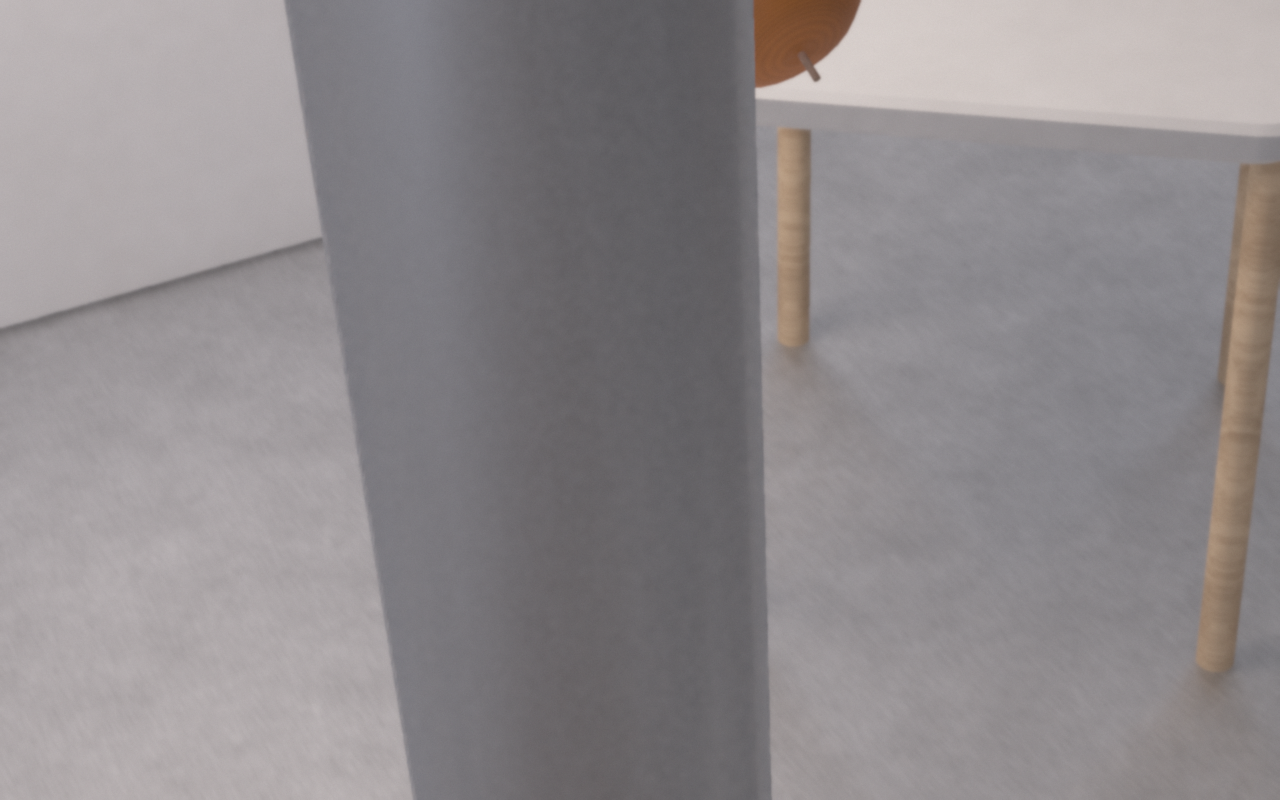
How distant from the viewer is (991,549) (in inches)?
87.18

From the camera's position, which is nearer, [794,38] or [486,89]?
[486,89]

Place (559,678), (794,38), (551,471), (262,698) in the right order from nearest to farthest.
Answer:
(551,471), (559,678), (794,38), (262,698)

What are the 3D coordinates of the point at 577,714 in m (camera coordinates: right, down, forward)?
(-0.011, 0.054, 0.483)

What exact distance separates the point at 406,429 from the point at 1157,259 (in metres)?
2.181

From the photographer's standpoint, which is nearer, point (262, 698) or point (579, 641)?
point (579, 641)

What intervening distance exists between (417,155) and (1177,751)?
168.8 cm

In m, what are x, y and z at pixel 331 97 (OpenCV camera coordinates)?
(-0.045, -0.044, 0.409)

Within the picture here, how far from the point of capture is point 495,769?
0.498 meters

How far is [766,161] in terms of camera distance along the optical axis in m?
2.731

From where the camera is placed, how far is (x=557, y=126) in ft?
1.300

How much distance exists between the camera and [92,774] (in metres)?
2.025

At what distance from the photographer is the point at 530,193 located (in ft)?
1.327

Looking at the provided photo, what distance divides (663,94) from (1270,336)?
1.581 m

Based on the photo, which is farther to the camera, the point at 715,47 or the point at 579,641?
the point at 579,641

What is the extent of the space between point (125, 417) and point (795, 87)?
2.557 feet

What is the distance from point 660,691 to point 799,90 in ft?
4.676

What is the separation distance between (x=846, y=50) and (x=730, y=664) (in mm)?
1465

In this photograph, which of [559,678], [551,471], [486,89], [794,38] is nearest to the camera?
[486,89]

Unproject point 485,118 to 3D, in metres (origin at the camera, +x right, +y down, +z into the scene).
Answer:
(-0.022, -0.039, 0.395)

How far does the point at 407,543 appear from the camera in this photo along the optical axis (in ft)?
1.540

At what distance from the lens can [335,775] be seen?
2017mm

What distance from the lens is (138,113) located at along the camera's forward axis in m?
2.472
